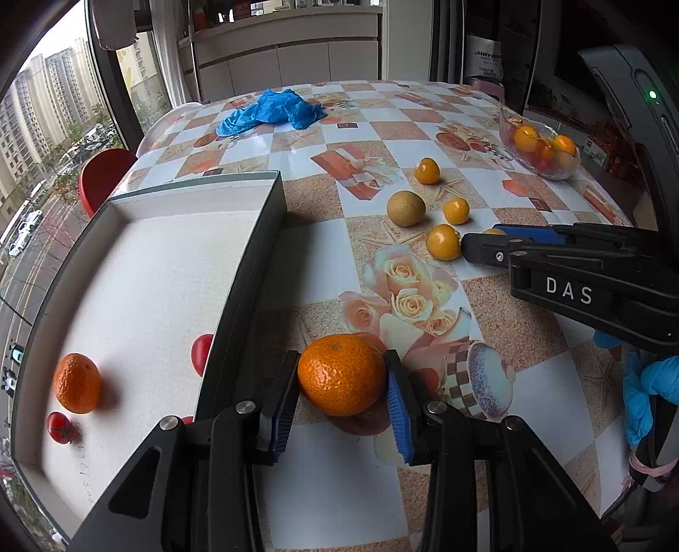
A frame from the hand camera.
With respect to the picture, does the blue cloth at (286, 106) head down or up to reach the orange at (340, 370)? down
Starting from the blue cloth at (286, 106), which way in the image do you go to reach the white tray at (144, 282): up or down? down
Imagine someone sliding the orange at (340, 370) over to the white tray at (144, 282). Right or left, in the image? left
